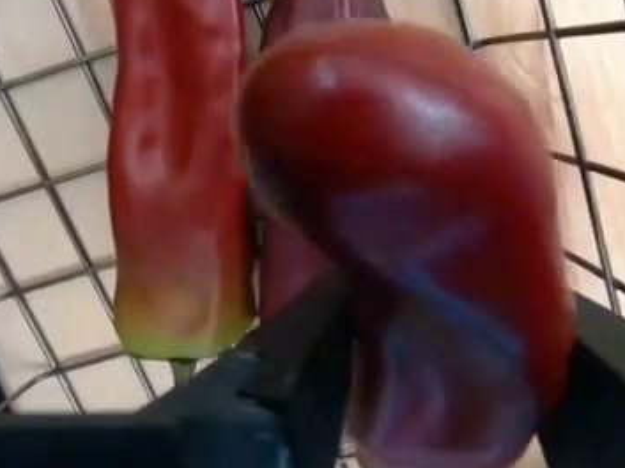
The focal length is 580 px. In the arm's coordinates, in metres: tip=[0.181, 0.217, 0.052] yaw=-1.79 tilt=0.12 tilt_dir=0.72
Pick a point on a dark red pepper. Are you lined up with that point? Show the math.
Dark red pepper: at (415, 231)
Spot straight below the gripper: (443, 292)
Error right in the picture ≈ -0.004 m
Error up in the picture ≈ 0.025 m
Picture right, in the arm's axes = (cos(yaw), sin(yaw)) = (cos(-1.79), sin(-1.79)) = (-0.217, -0.976)
Picture up, in the arm's axes = (-sin(yaw), cos(yaw)) = (0.976, -0.217)
Move = error right * picture right + error up * picture up = -0.004 * (-0.217, -0.976) + 0.025 * (0.976, -0.217) = (0.025, -0.002) m
Goal = tip + move = (0.181, 0.217) + (0.025, -0.002) = (0.206, 0.215) m
Length of the move = sqrt(0.025^2 + (-0.002)^2) = 0.025 m
Lined up (within 0.02 m)? 0.025 >= 0.02, so no
